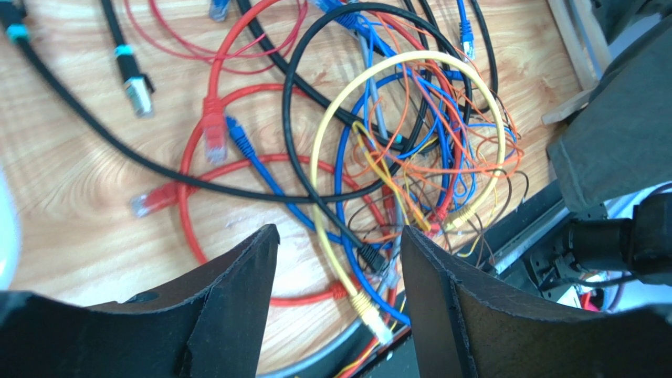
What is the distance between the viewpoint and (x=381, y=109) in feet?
1.07

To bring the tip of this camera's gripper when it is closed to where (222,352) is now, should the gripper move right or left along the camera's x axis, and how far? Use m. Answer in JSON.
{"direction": "left", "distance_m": 0.027}

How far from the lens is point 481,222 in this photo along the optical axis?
1.205 ft

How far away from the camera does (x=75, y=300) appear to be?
0.20 metres

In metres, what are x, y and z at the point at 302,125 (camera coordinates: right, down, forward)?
(-0.032, -0.056, 0.285)

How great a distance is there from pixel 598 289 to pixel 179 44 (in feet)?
1.83

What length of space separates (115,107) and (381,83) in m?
0.21

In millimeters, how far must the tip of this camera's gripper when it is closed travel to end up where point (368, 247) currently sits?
111

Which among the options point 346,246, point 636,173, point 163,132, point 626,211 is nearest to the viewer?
point 163,132

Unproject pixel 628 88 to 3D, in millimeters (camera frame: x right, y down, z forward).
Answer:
(343, -123, 401)

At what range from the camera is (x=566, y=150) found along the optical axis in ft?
1.42

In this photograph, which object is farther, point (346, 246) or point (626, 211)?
point (626, 211)

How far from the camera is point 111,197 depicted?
213mm

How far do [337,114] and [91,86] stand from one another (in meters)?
0.17

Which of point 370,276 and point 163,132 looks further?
point 370,276

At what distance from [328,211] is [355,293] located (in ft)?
0.23

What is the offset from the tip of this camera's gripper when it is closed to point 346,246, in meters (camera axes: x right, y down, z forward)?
(0.005, 0.024, 0.122)

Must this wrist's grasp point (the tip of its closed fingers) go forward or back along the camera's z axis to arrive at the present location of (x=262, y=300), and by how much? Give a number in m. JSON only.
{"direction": "back", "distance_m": 0.031}

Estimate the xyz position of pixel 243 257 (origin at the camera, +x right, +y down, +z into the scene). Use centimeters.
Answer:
(-2.9, 2.0, 10.2)

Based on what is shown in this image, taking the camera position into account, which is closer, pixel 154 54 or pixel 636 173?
pixel 154 54

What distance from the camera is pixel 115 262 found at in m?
0.21

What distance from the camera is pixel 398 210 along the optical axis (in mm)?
304

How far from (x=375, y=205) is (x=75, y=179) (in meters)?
0.22

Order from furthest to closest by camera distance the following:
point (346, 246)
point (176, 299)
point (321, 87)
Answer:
1. point (321, 87)
2. point (346, 246)
3. point (176, 299)

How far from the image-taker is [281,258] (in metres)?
0.26

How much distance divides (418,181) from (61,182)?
0.28 metres

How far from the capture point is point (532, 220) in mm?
424
